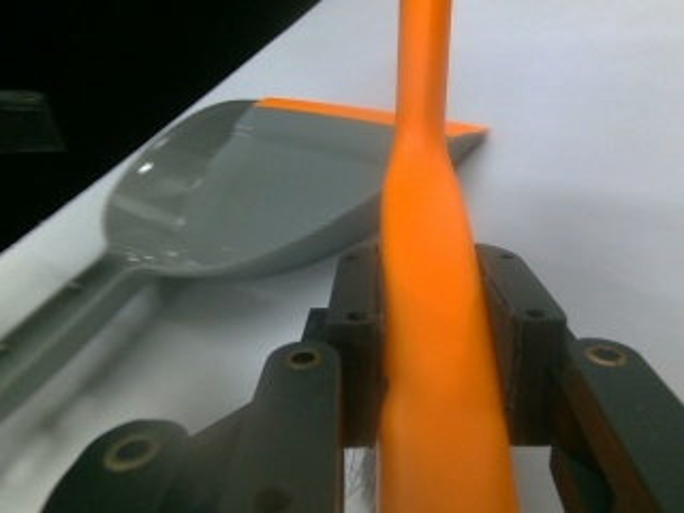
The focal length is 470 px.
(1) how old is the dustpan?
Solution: Can't tell from the photo.
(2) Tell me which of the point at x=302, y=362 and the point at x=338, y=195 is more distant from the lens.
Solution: The point at x=338, y=195.
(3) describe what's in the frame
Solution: A dark gripper holds an orange handle over a white surface, with a grey dustpan with an orange edge lying behind it.
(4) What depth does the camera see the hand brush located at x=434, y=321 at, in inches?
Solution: 3.2 in.
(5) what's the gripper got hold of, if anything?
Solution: It's gripping an orange handle between its jaws.
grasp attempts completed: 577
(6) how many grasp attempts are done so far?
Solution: 577 grasp attempts
